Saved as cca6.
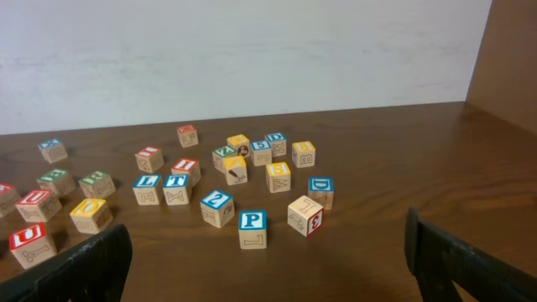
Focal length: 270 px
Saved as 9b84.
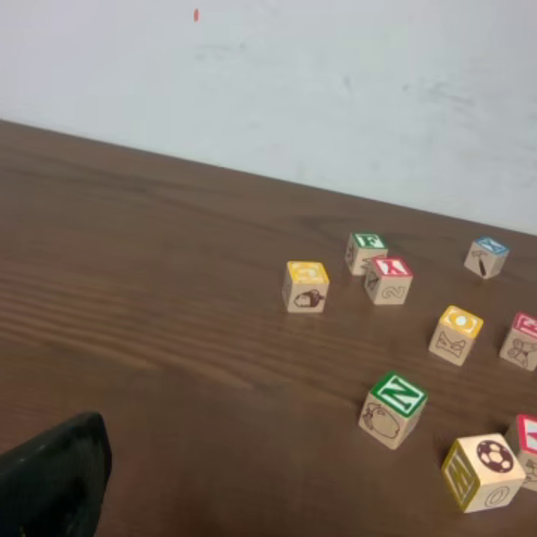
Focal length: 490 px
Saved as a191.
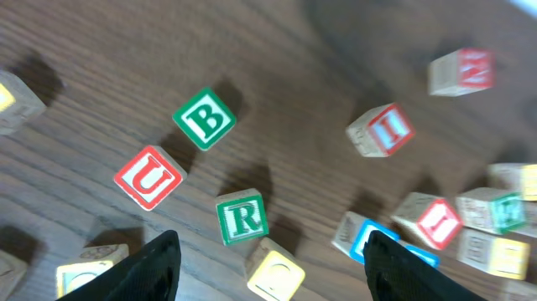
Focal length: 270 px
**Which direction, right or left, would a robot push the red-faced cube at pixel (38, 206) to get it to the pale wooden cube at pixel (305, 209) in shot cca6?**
right

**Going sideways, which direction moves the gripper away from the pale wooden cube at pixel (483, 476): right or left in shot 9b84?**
left

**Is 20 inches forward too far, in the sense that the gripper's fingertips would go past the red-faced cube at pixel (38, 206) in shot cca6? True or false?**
True.

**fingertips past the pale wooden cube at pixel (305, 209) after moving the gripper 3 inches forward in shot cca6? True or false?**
False.

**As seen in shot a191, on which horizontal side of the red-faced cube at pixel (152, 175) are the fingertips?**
right

